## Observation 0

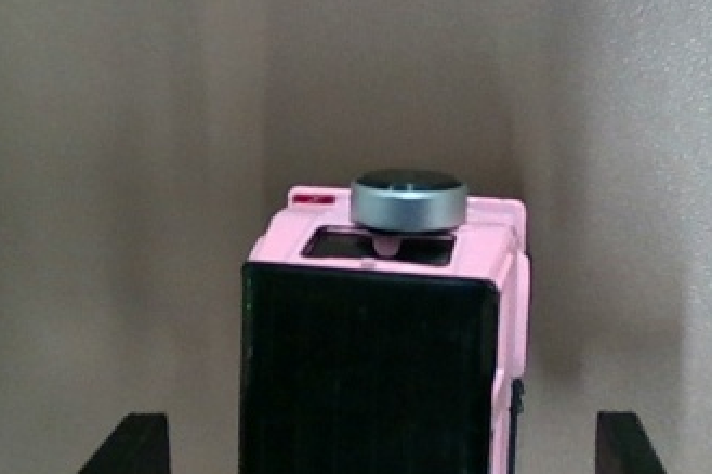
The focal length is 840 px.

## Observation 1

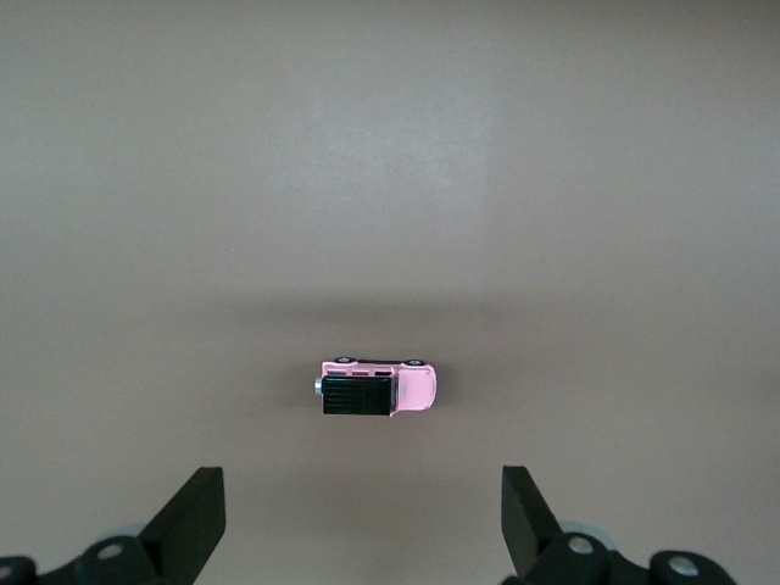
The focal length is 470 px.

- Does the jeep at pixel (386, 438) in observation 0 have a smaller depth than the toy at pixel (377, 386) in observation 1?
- yes
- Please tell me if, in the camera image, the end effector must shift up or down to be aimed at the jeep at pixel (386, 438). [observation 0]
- up
